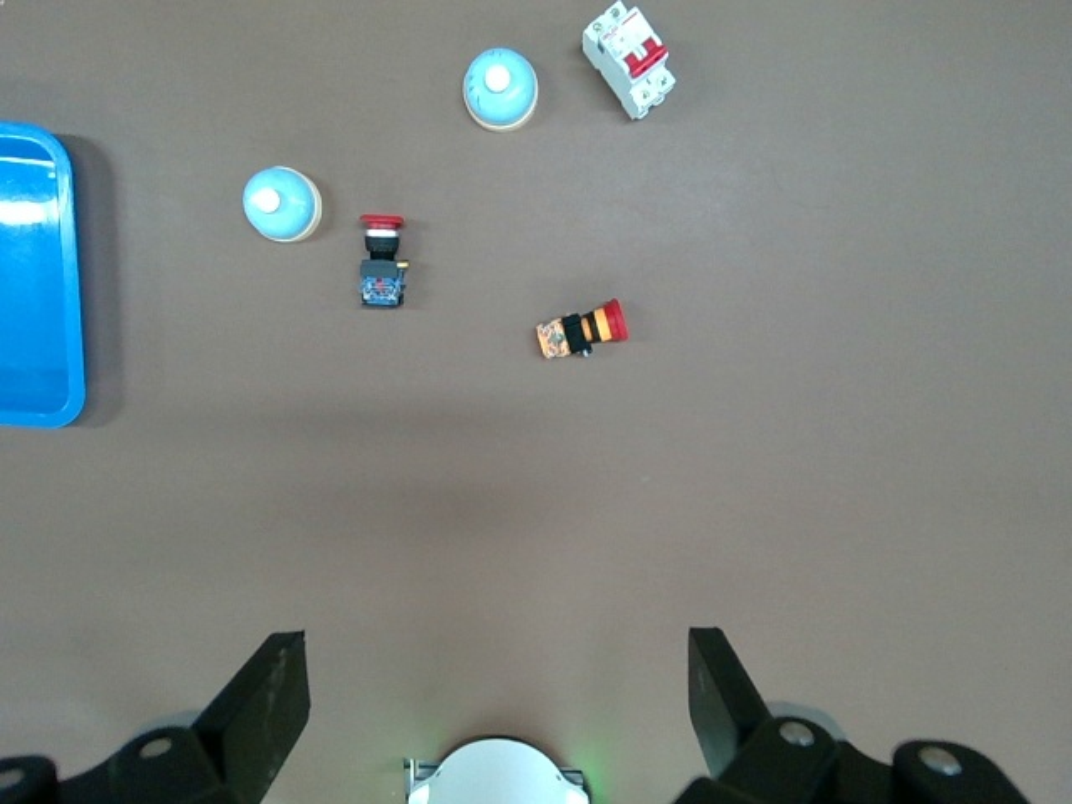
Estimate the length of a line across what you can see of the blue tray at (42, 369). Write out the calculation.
Physical span ≈ 25.8 cm
Edges: (42, 129), (42, 426)
Apparent span = 426 - 129 = 297 px
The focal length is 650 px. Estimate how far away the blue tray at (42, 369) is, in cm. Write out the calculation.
Depth = focal length · physical span / apparent span = 650 · 25.8 / 297 = 56.5 cm
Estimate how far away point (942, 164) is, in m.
0.565
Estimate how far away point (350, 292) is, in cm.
59.3
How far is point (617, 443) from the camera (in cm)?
61.6
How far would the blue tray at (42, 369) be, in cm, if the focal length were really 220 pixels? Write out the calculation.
Depth = focal length · physical span / apparent span = 220 · 25.8 / 297 = 19.1 cm
